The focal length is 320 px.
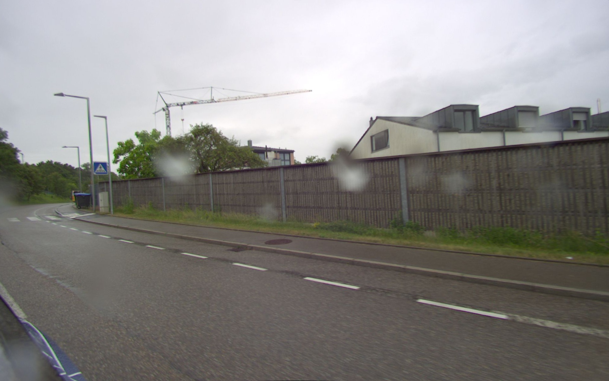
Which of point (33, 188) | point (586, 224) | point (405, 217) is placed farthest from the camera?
point (33, 188)

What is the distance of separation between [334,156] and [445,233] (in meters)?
27.5

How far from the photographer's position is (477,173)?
8.13m

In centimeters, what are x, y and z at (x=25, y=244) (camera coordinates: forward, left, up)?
(1028, 891, -174)

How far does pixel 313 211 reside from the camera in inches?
457

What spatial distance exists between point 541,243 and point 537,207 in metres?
0.80

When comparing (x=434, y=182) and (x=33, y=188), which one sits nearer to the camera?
(x=434, y=182)

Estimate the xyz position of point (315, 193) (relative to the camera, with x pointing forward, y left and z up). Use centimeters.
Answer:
(1152, -57, -15)

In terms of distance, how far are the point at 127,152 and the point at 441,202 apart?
28900mm

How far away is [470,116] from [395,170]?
12.7m

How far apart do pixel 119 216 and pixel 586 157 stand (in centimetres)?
2146

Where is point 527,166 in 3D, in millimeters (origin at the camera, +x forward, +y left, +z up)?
(7429, -5350, 512)

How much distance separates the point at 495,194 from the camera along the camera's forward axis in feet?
25.8

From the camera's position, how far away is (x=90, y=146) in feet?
75.5

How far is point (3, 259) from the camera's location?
7604 mm

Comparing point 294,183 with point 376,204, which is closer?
point 376,204

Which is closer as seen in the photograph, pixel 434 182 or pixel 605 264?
pixel 605 264

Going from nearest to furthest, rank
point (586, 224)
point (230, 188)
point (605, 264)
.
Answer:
1. point (605, 264)
2. point (586, 224)
3. point (230, 188)

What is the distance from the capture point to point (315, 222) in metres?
11.5

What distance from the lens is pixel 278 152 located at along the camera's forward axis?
46285 mm

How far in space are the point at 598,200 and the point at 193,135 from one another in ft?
64.4

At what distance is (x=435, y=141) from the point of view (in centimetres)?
1768

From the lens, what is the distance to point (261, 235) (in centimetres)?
1028
